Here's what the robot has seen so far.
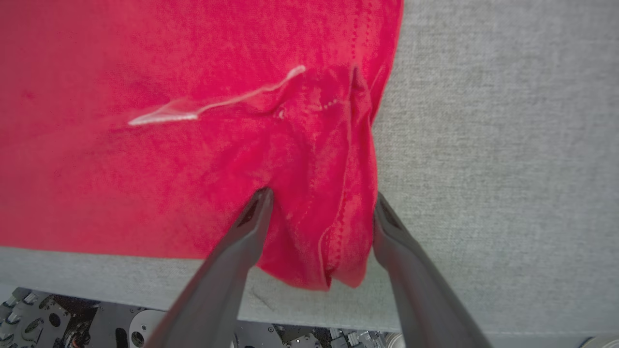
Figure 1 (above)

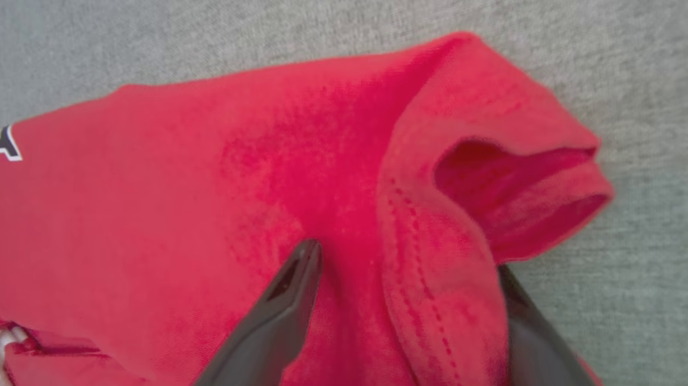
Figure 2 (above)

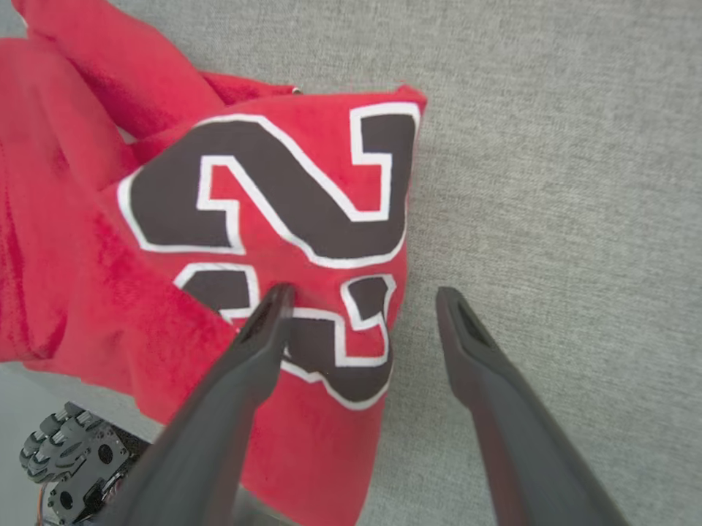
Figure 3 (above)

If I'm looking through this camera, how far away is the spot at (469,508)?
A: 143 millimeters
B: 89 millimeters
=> A
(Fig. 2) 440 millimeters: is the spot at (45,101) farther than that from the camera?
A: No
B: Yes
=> A
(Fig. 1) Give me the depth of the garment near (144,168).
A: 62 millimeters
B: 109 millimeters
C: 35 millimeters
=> B
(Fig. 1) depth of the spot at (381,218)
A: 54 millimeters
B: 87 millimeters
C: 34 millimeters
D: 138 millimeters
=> B
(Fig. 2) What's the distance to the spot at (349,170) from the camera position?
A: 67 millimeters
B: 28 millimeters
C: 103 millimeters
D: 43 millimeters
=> C
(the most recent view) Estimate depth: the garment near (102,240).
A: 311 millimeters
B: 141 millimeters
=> B
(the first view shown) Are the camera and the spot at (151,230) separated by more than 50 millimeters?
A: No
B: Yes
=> B
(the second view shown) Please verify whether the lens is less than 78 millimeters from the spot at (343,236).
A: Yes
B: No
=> B
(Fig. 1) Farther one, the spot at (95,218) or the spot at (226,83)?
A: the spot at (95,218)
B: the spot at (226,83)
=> A
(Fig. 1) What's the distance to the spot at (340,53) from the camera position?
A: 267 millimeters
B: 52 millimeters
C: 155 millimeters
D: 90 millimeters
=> D
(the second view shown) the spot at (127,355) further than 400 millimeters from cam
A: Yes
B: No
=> B
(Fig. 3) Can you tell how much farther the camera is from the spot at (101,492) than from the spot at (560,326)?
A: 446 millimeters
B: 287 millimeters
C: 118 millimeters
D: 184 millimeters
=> B
